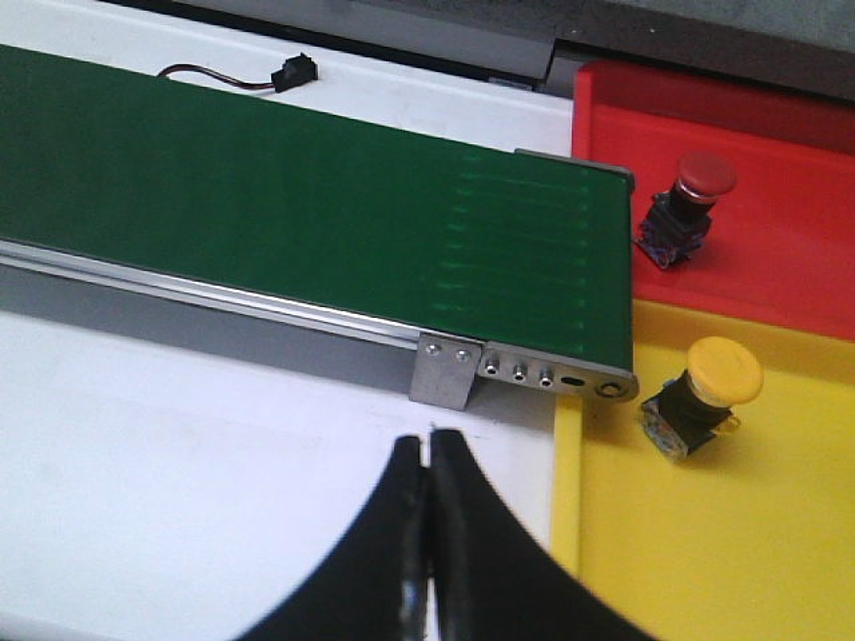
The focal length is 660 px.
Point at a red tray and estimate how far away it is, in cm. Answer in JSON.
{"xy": [776, 259], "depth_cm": 48.2}
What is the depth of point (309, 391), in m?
0.385
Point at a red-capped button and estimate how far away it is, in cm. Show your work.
Location: (708, 174)
Edges: (679, 174), (735, 174)
Apparent size = 735 − 679 = 56 px
Real size ≈ 3.5 cm
Distance = focal length × real size / apparent size = 660 × 3.5 / 56 = 41.2 cm
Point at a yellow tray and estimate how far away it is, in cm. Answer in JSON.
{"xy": [726, 544], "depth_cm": 35.3}
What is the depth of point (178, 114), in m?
0.408
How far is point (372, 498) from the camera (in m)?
0.090
